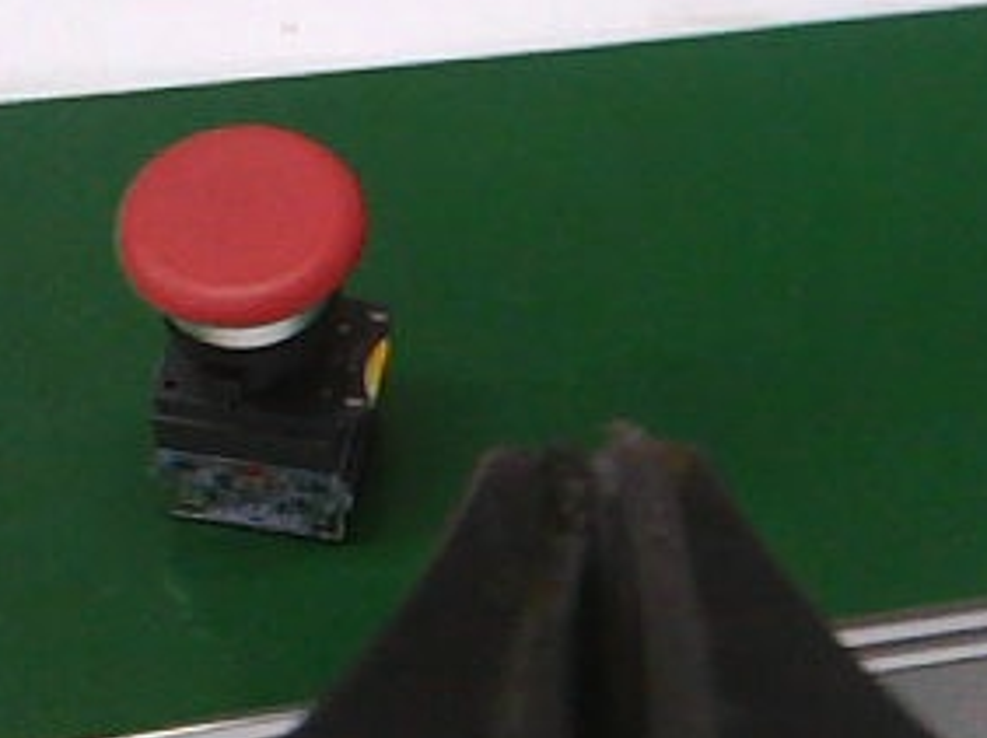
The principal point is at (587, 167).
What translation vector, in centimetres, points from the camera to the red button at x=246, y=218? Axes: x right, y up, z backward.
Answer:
(-5.4, -0.8, -27.2)
